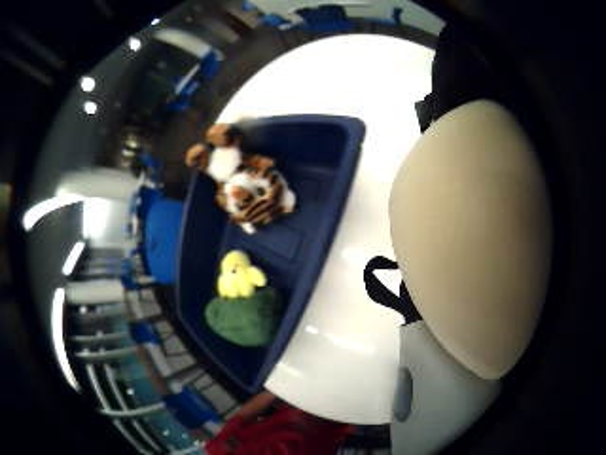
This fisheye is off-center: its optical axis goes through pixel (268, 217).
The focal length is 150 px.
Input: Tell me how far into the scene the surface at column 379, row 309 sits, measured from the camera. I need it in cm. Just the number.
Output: 16.4
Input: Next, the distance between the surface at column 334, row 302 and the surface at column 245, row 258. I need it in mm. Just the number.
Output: 172
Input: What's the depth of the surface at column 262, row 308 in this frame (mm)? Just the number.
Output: 194
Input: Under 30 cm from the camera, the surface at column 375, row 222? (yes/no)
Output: Yes.
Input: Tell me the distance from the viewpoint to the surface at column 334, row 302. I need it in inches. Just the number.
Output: 8.0
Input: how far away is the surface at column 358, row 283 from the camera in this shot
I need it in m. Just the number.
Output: 0.188
